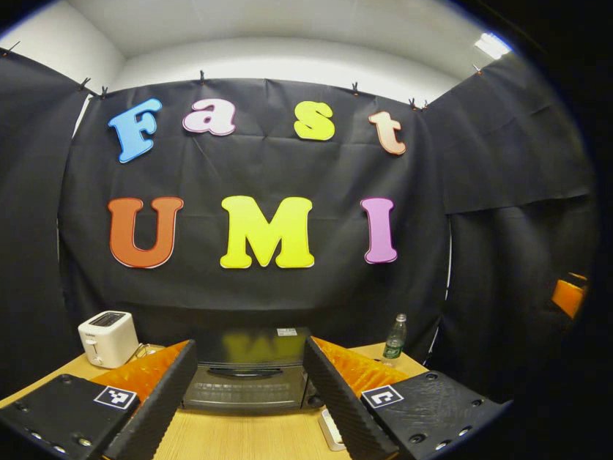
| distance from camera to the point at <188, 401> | 31.0 centimetres |
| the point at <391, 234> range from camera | 88.1 centimetres |
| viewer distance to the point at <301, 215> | 81.9 centimetres |
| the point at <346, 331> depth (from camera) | 80.7 centimetres |
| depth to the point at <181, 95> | 76.7 centimetres |
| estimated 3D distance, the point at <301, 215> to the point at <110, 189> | 74.2 centimetres |
